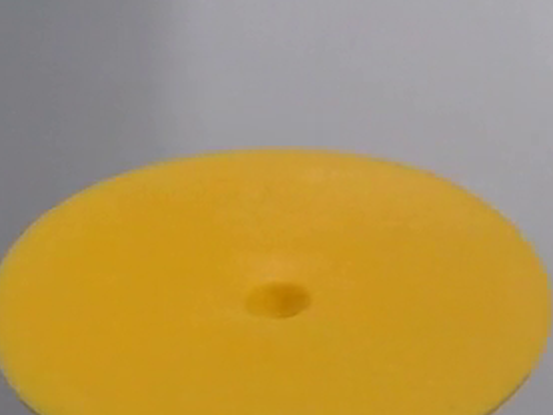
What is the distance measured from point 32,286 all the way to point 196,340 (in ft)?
0.08

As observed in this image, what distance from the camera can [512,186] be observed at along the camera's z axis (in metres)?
0.66

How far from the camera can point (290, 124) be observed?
0.71 meters

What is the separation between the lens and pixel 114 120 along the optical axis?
29.52 inches

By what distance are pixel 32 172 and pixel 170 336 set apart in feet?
2.25

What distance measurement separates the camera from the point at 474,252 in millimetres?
122

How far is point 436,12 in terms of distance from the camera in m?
0.69

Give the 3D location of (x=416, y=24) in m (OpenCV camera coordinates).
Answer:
(0.113, -0.144, 0.696)

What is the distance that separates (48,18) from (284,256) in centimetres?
70.6

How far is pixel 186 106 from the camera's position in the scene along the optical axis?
2.412 feet

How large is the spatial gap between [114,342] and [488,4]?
633 millimetres

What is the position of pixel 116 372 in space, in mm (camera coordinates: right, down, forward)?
(-19, 20, 102)

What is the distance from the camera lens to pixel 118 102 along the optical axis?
0.75 m

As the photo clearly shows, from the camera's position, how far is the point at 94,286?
11.5 cm

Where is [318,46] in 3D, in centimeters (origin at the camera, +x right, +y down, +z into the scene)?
(3.6, -12.9, 71.4)

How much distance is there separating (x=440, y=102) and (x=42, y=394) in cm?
61.4

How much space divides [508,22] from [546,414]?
11.97 inches

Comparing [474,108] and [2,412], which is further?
[2,412]

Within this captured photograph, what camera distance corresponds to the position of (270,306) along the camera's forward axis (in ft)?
0.39
